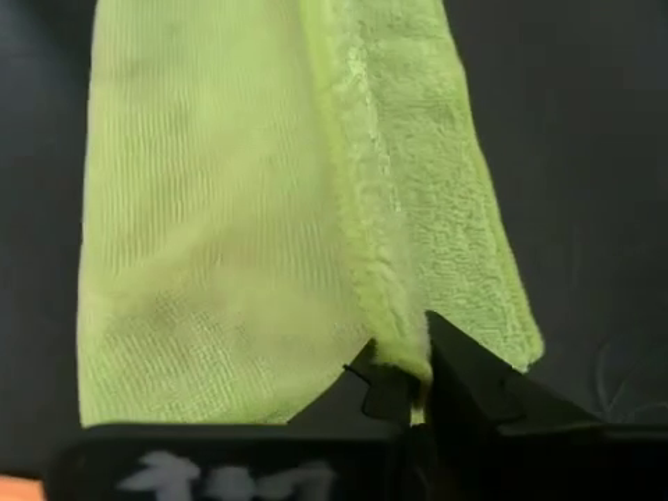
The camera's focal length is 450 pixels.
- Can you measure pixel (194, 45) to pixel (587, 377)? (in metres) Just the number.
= 0.195
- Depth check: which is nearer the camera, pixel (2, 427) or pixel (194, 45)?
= pixel (2, 427)
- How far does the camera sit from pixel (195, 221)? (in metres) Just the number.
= 0.162
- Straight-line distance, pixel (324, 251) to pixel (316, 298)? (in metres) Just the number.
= 0.016
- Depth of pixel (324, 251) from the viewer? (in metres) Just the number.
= 0.152
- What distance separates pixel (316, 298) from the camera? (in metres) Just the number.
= 0.146
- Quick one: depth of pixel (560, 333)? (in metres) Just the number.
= 0.146
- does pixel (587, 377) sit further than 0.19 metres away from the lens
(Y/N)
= N
